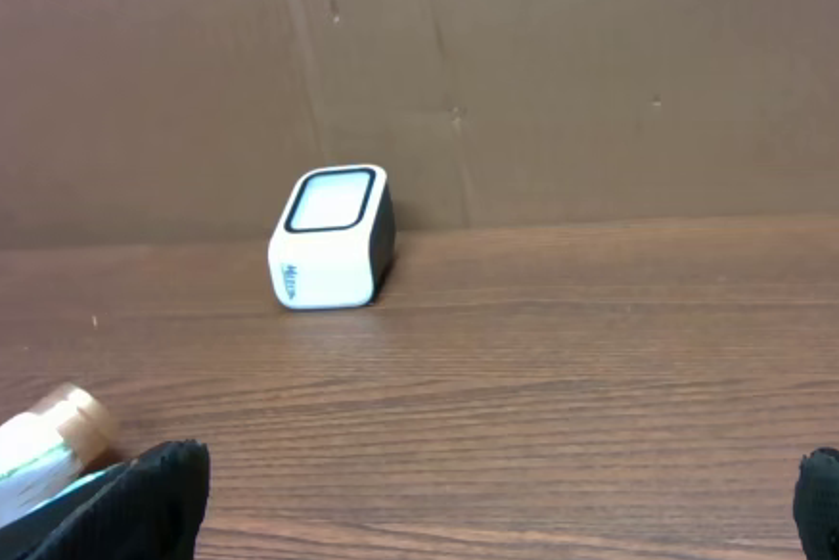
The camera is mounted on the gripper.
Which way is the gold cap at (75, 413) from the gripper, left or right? Left.
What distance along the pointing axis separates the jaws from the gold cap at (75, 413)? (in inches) 8.2 in.
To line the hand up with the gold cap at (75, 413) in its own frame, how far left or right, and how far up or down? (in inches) 9.7 in to the left / 6.3 in down.
